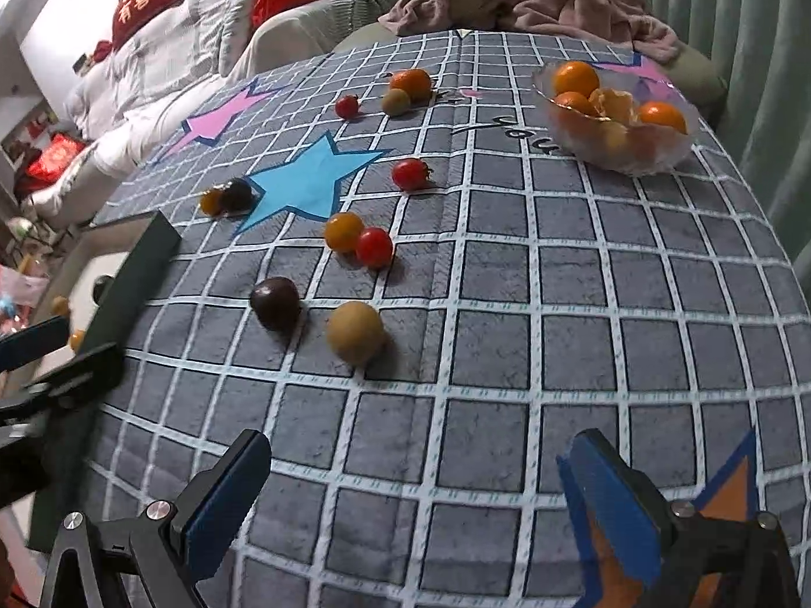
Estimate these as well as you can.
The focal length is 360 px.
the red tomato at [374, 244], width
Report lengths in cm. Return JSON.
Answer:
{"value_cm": 2}
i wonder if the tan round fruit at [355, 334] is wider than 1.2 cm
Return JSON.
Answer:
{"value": true}
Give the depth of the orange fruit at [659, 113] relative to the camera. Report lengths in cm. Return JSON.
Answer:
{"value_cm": 16}
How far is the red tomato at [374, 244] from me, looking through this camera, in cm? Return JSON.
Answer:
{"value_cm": 17}
